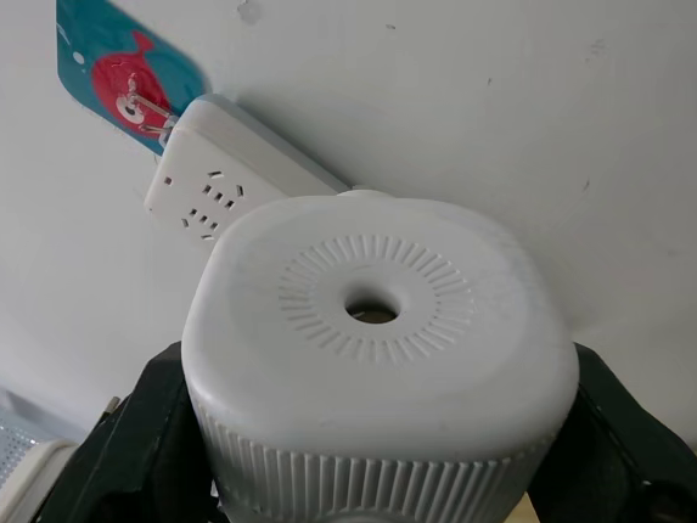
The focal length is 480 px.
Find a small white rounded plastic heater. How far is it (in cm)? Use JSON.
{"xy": [381, 359], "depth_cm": 6.6}
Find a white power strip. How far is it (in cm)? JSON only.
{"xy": [224, 167], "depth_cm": 21.0}
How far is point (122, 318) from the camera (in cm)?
47.8
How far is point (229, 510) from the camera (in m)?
0.08
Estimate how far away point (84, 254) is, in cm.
39.1
